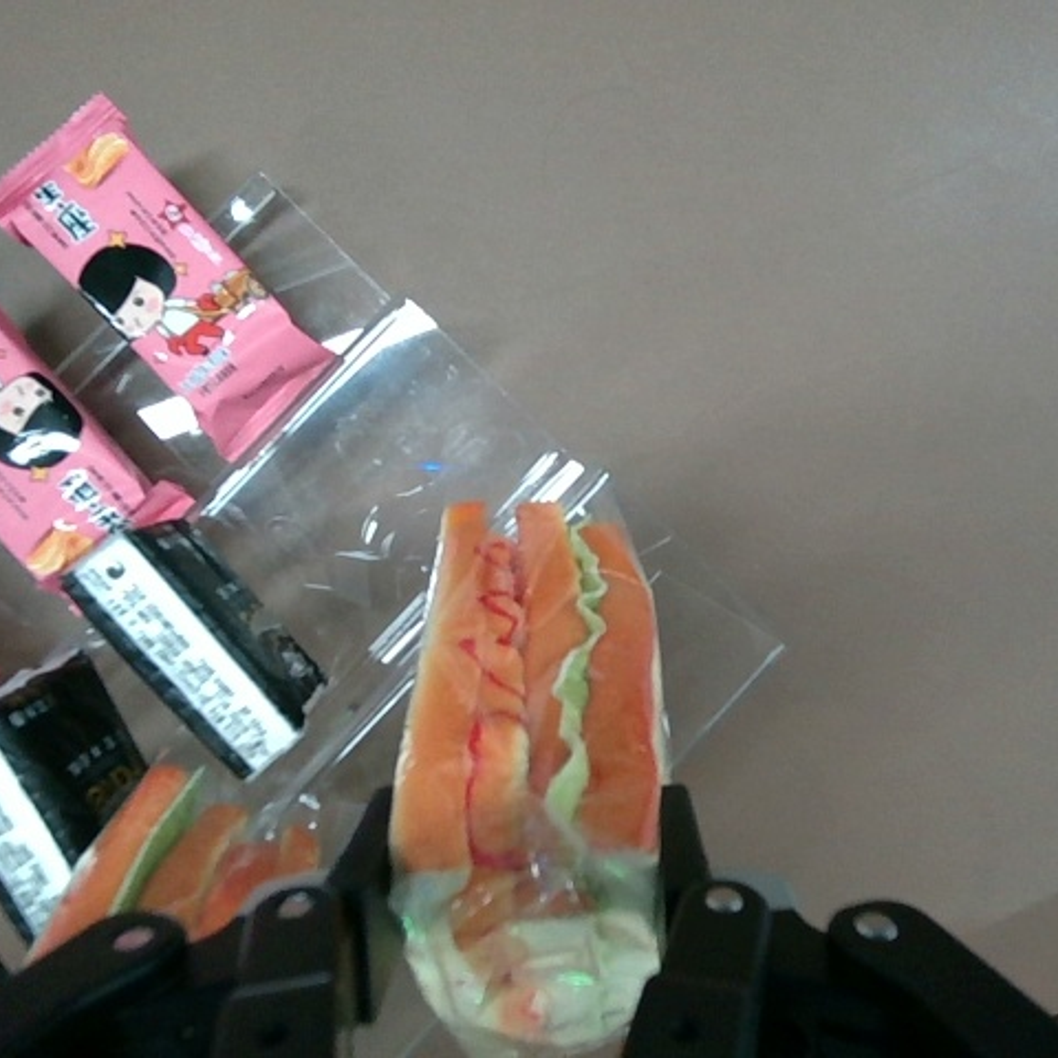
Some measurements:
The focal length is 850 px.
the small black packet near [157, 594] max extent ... 7 cm
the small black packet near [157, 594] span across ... 4 cm
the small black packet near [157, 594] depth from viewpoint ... 22 cm
